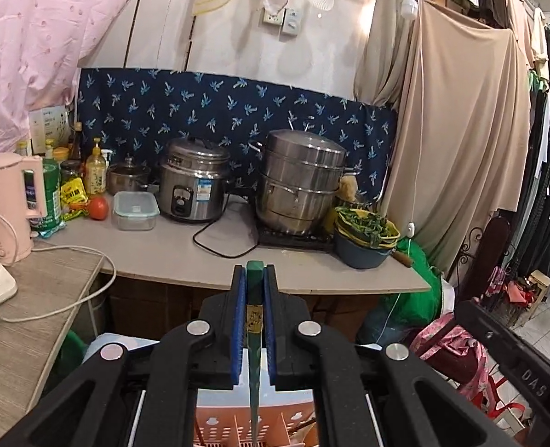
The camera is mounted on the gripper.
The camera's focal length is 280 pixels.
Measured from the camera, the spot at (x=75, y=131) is 82 centimetres away.
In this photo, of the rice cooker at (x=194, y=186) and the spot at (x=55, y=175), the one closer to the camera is the spot at (x=55, y=175).
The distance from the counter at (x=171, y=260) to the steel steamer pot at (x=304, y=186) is 46 centimetres.
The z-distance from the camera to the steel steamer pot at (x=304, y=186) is 87 centimetres.
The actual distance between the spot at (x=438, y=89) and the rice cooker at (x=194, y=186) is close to 113 centimetres.
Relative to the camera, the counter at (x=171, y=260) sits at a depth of 74 centimetres.
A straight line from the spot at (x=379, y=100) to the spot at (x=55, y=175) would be 133 centimetres long.
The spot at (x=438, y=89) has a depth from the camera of 102 centimetres.
